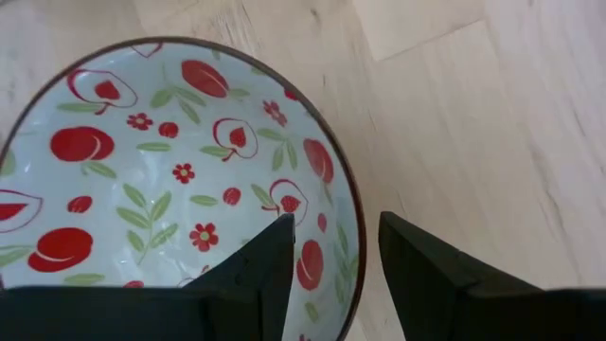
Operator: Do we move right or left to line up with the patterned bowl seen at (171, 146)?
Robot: left
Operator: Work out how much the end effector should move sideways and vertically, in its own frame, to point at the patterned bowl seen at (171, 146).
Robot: left by 2.6 inches and up by 0.8 inches
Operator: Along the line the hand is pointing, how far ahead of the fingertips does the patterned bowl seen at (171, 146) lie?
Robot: 1.1 inches
